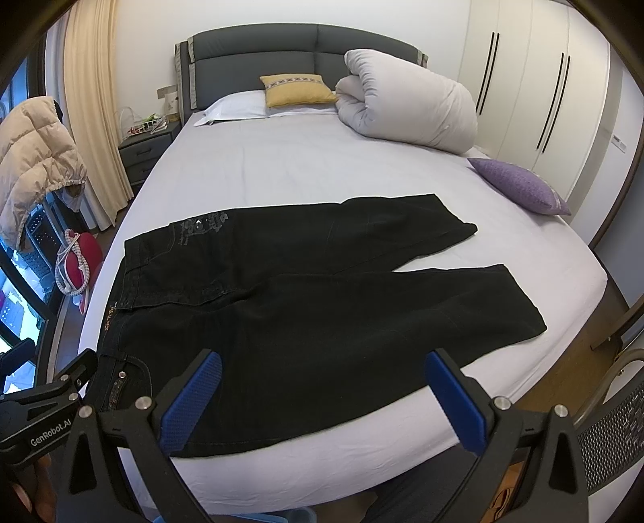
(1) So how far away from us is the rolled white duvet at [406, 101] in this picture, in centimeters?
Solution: about 77 cm
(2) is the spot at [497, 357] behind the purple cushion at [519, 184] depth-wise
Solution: nope
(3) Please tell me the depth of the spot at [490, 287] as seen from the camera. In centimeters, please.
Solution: about 36 cm
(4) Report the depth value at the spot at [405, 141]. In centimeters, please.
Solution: about 90 cm
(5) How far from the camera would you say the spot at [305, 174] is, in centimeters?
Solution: about 61 cm
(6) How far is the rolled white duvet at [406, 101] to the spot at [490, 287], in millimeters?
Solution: about 825 mm
